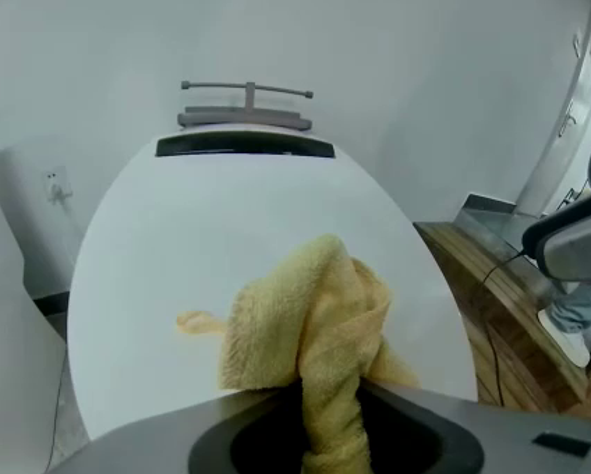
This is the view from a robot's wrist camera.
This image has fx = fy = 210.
Between the lid @ x=237, y=215 and the cloth @ x=321, y=340, the one that lies farther from the camera is the lid.
The depth of the spot at x=233, y=174 is 0.286 m.
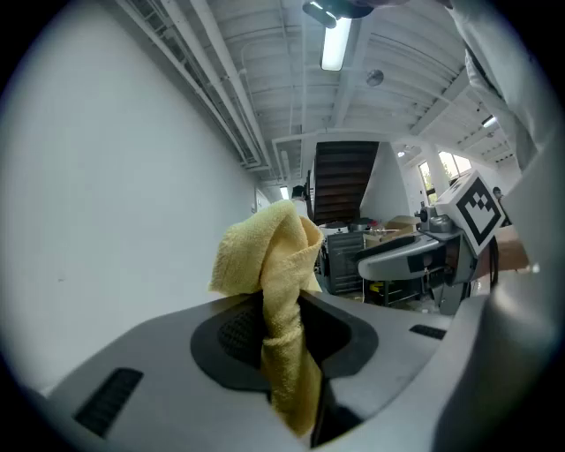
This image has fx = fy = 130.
Between the spot at x=194, y=206 and the cloth @ x=279, y=290, the one that lies farther from the camera is the spot at x=194, y=206.
The depth of the spot at x=241, y=183 is 2.173 m.
